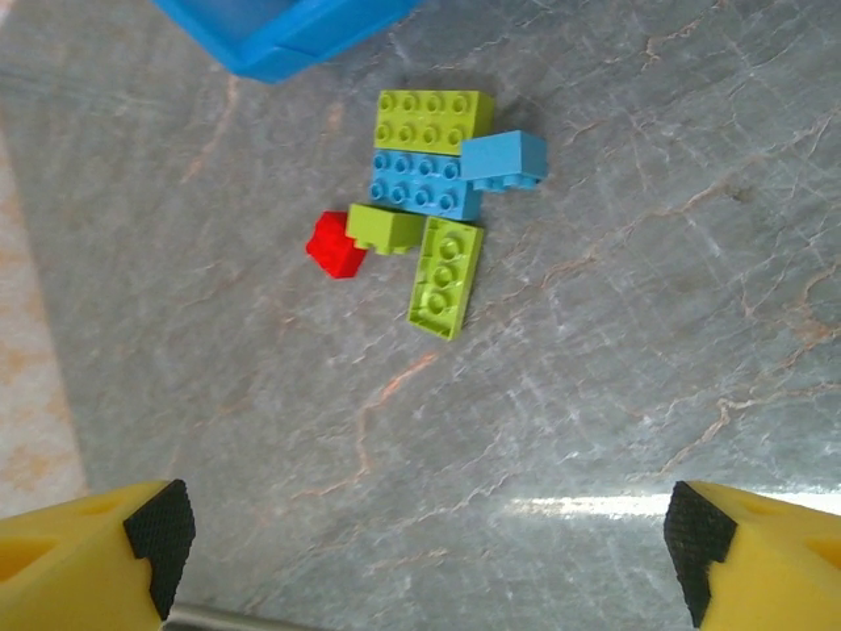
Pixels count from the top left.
Q: Give the sideways direction in the photo in which the blue lego at <506, 161> must be moved to align with the gripper.
A: left
Q: The green lego at <451, 246> right of jaws? Return a boolean.
A: true
